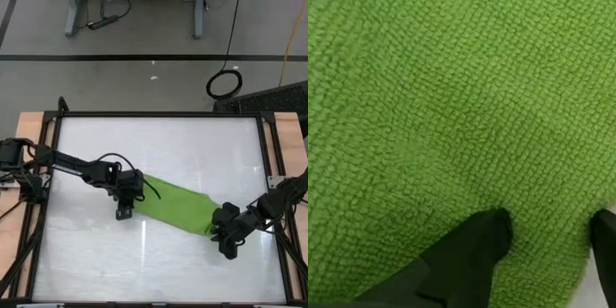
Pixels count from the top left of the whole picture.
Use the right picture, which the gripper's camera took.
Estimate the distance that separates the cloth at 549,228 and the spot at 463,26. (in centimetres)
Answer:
Approximately 6.8 cm.
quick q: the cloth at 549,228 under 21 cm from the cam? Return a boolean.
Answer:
True
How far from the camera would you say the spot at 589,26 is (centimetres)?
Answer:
Approximately 11.4 cm.
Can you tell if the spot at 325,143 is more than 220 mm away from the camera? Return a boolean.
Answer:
False
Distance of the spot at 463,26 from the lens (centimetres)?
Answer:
Approximately 11.6 cm.
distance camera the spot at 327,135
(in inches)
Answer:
Approximately 4.0 in.
